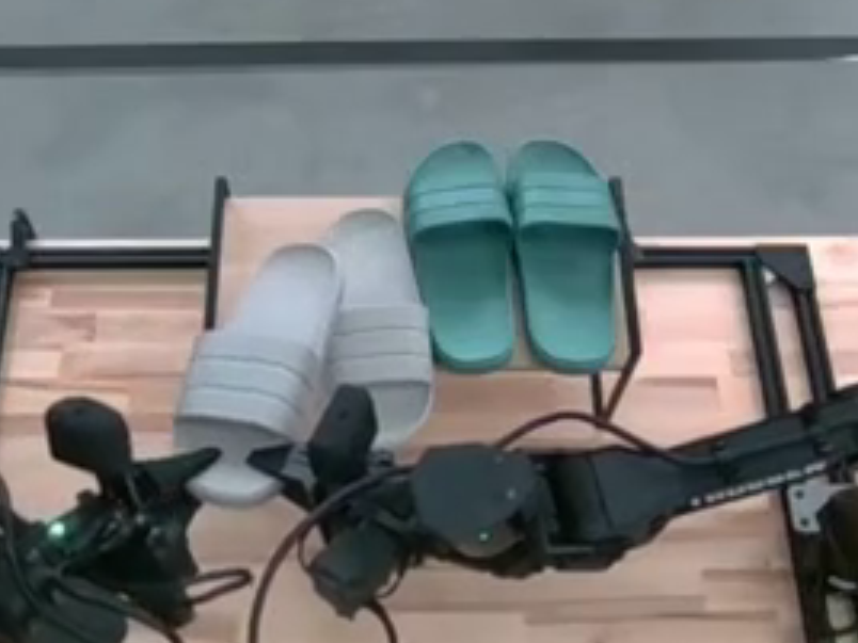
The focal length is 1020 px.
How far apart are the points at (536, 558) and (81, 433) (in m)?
0.321
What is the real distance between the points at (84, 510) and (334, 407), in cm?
18.8
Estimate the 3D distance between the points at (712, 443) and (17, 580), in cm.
44.1
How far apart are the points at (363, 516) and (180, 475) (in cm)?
14.2
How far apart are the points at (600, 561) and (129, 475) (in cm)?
32.4
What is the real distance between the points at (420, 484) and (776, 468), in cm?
22.8
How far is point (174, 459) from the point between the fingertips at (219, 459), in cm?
3.6
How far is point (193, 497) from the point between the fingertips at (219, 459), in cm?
3.9
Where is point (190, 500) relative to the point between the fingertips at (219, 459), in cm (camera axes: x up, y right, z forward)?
-2.9, -1.8, -2.5
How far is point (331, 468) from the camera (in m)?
0.656
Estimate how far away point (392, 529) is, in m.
0.686
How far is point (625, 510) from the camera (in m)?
0.663
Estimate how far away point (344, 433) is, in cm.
65.1
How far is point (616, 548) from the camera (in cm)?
66.5
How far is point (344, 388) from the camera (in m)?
0.674
